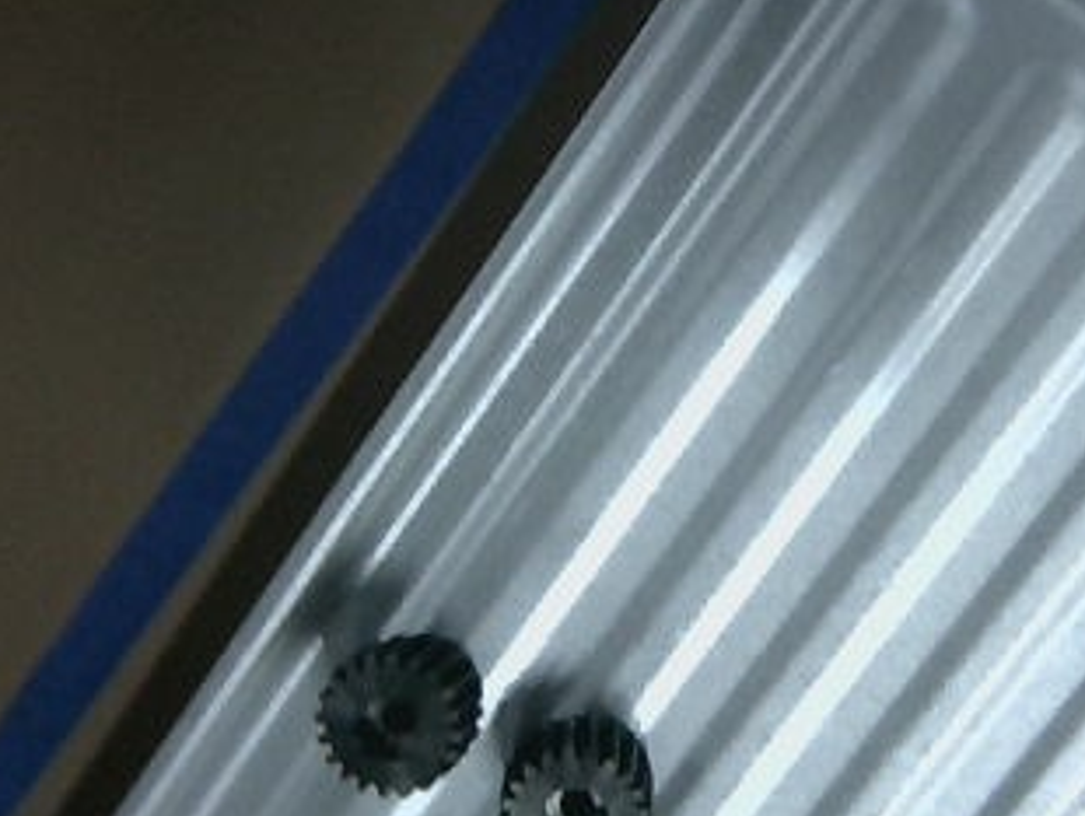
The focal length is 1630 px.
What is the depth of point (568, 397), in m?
0.231
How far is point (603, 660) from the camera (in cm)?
23.8
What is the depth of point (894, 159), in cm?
22.3
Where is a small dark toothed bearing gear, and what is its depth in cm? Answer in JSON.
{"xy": [575, 786], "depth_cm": 23.1}
